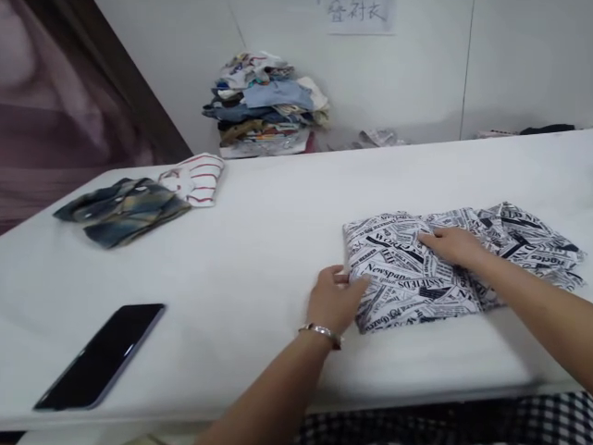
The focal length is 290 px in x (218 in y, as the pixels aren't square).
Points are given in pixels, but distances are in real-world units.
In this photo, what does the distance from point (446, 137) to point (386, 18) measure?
787 millimetres

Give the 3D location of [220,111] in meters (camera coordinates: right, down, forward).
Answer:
(-0.306, -0.615, 1.243)

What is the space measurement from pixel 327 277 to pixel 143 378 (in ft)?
0.913

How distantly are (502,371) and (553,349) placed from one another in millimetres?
81

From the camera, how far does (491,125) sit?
130.7cm

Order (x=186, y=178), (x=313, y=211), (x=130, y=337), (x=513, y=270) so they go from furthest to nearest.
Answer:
(x=186, y=178)
(x=313, y=211)
(x=130, y=337)
(x=513, y=270)

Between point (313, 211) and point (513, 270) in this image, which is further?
point (313, 211)

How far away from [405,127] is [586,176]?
1007 mm

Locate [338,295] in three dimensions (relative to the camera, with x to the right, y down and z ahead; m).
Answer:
(0.058, 0.123, 0.392)

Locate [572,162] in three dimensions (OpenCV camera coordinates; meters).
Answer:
(0.737, -0.207, 0.593)

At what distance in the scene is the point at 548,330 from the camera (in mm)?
265

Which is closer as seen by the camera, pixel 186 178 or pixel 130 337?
pixel 130 337

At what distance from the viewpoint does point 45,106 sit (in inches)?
54.93

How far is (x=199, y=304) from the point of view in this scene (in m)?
0.550

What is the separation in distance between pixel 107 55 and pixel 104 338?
6.431 feet

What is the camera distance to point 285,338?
1.503 feet

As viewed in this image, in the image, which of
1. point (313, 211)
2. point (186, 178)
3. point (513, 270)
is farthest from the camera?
point (186, 178)

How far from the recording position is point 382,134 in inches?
56.20

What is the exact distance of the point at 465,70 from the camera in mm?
1143

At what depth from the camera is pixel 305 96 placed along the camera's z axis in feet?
3.804

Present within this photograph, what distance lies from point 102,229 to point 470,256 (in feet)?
2.493

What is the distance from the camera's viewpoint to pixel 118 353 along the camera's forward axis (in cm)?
52.2
